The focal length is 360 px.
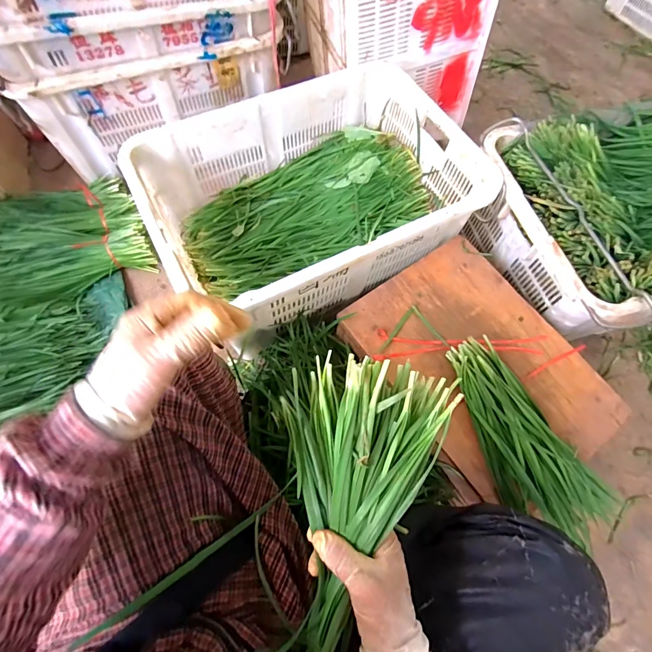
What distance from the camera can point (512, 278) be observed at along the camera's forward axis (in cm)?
79.6

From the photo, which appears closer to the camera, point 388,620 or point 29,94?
point 388,620

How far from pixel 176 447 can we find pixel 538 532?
41.4cm

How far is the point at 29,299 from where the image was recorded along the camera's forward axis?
2.898 ft

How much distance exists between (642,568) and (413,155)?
1.044m

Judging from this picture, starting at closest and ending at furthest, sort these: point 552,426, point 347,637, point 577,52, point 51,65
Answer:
point 347,637 → point 552,426 → point 51,65 → point 577,52

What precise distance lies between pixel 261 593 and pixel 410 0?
3.643ft

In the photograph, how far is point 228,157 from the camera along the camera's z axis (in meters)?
0.845

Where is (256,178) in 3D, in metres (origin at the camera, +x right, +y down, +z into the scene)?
(-0.177, -0.374, 0.907)

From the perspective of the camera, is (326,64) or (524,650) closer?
(524,650)

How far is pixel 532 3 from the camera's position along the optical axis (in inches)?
63.36

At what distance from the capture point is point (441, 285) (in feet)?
2.276

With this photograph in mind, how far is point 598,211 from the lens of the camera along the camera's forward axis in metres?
0.693

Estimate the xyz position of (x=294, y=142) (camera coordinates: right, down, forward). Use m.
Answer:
(-0.079, -0.462, 0.903)

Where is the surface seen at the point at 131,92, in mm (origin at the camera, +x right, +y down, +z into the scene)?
(-463, -555, 850)

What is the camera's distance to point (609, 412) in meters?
0.627

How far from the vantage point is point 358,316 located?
661mm

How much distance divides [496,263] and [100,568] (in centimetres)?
86.9

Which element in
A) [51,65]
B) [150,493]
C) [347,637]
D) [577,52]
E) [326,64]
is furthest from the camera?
[577,52]

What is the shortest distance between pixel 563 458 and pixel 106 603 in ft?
2.067

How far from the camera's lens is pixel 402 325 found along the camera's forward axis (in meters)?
0.658

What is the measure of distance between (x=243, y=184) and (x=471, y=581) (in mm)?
900

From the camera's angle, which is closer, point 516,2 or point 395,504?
point 395,504
